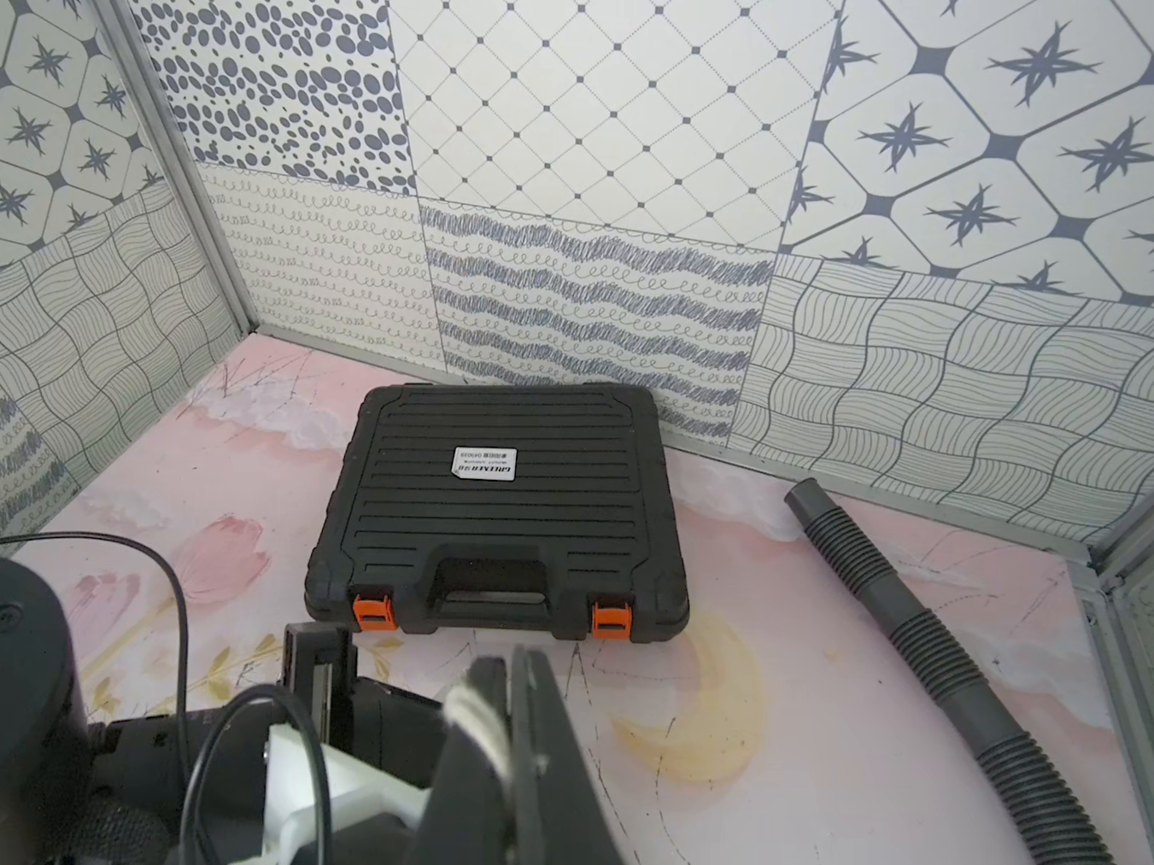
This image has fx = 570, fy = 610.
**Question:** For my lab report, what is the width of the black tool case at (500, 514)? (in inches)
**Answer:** about 14.2 inches

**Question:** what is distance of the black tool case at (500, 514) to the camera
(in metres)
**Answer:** about 0.590 metres

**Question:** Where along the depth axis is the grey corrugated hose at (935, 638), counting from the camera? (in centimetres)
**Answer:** about 50.9 centimetres

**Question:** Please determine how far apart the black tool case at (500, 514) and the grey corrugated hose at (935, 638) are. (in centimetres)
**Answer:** about 40.5 centimetres

